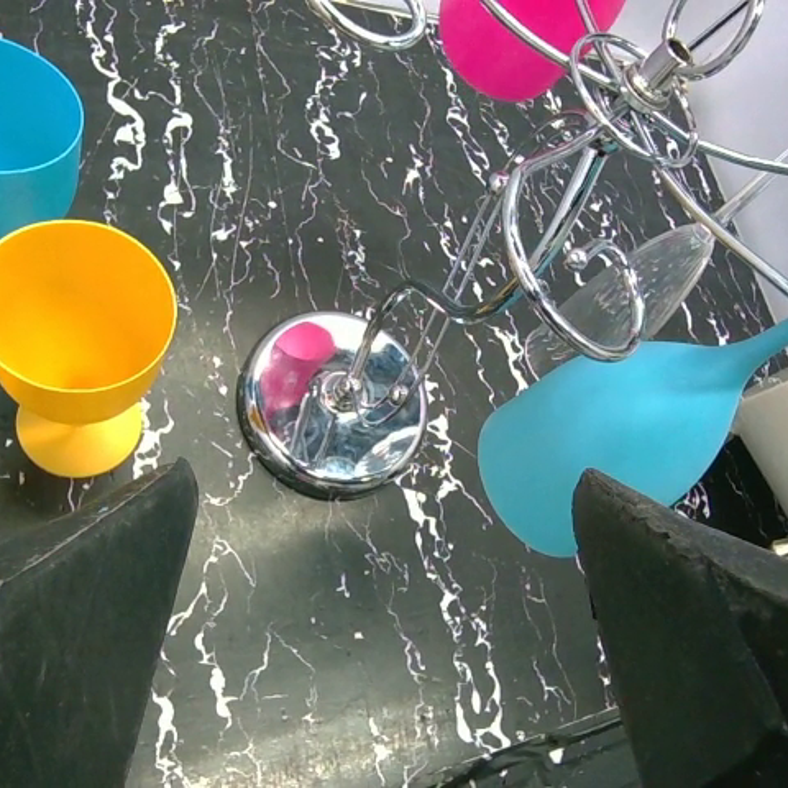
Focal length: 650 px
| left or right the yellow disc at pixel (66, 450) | Left |
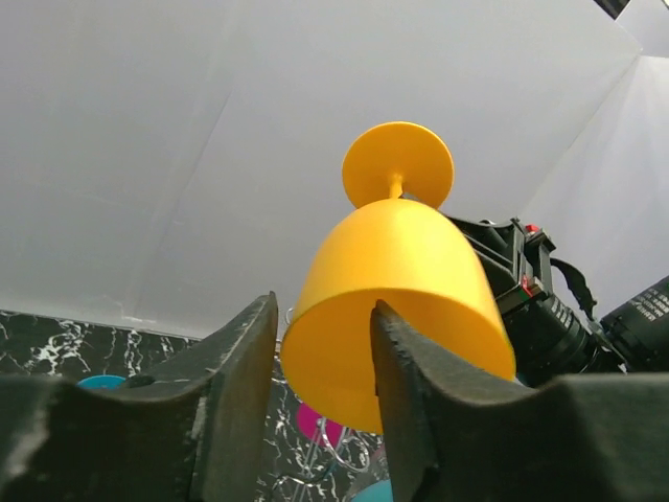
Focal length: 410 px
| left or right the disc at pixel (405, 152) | Right |
